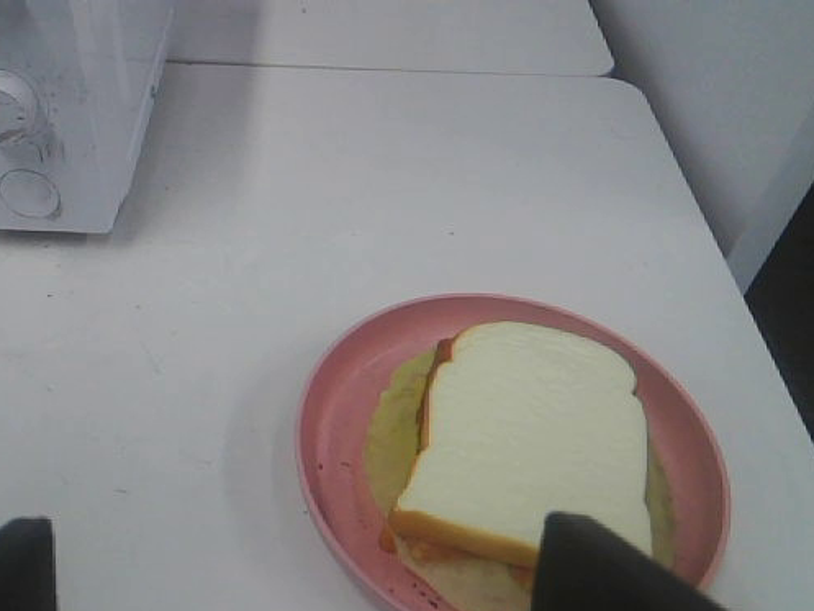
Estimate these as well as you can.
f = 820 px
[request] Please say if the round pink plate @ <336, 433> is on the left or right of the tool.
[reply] Right.
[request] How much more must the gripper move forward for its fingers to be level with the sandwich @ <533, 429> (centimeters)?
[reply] 24.0 centimeters.
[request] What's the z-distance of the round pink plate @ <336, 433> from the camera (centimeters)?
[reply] 43.2 centimeters.
